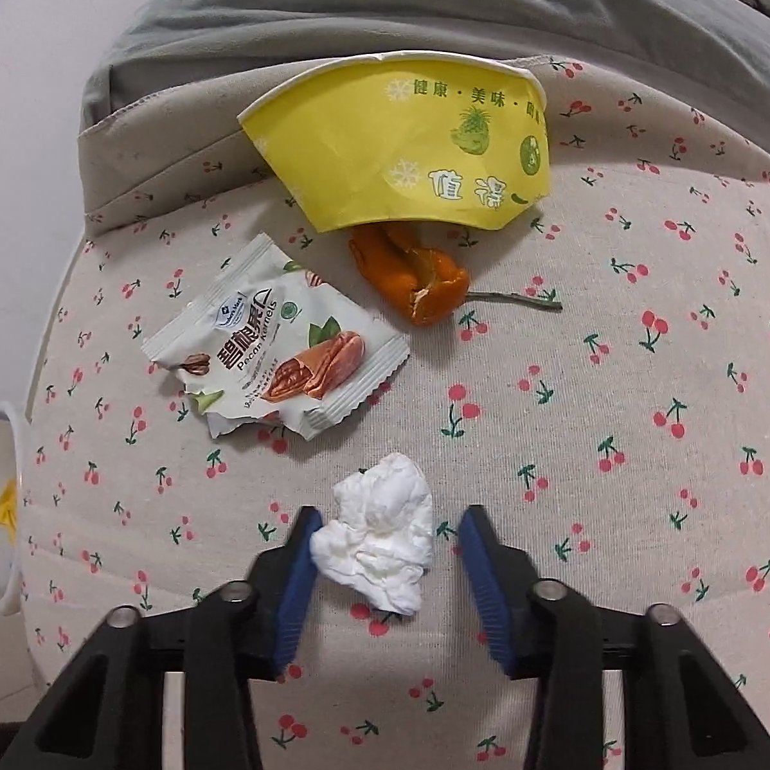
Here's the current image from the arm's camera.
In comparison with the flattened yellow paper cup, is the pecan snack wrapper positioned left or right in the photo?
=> left
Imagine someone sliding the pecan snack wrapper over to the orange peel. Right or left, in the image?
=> right
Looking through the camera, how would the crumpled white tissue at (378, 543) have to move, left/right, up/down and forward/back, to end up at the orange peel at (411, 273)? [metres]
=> right by 0.011, up by 0.088, forward by 0.027
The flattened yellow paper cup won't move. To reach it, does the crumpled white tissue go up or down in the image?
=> up
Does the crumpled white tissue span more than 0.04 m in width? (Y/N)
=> N
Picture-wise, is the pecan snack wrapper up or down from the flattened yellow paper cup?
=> down
